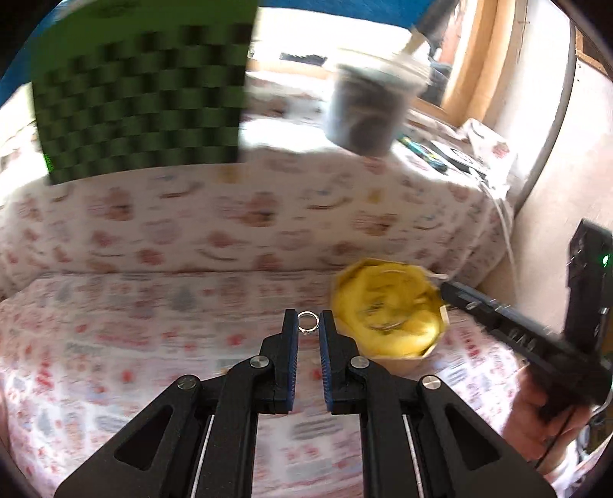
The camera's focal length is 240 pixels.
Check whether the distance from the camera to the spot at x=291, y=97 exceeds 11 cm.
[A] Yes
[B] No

[A]

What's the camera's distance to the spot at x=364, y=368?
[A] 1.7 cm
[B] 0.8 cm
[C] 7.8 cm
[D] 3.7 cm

[C]

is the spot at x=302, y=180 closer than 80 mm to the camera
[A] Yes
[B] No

[B]

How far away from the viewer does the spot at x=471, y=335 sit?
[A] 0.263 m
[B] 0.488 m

[A]

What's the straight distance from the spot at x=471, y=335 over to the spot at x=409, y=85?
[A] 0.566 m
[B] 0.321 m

[B]

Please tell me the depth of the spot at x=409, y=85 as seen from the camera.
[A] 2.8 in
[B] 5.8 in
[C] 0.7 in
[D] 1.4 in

[B]

